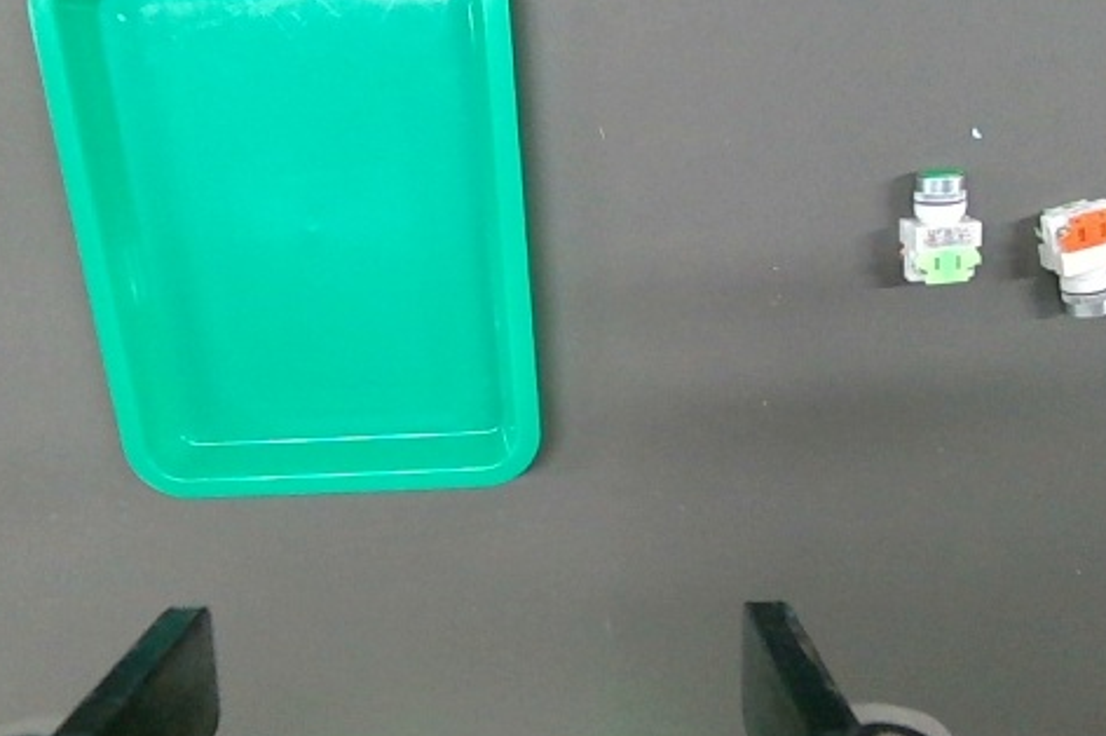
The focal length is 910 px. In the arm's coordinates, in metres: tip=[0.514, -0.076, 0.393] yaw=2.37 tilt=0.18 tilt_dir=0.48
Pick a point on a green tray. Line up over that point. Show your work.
Green tray: pixel (284, 99)
Where the gripper would land: (559, 252)
Offset right in the image ≈ -0.161 m
Offset up in the image ≈ 0.093 m
Image right, in the arm's axes = (cos(yaw), sin(yaw)) = (cos(2.37), sin(2.37)) = (-0.717, 0.697)
Image up, in the arm's axes = (-sin(yaw), cos(yaw)) = (-0.697, -0.717)
Move = offset right * image right + offset up * image up = -0.161 * (-0.717, 0.697) + 0.093 * (-0.697, -0.717) = (0.051, -0.179) m
Goal = tip + move = (0.514, -0.076) + (0.051, -0.179) = (0.565, -0.255) m
Distance to move = sqrt(0.051^2 + (-0.179)^2) = 0.186 m
Lined up already (within 0.02 m)? 0.186 >= 0.02, so no
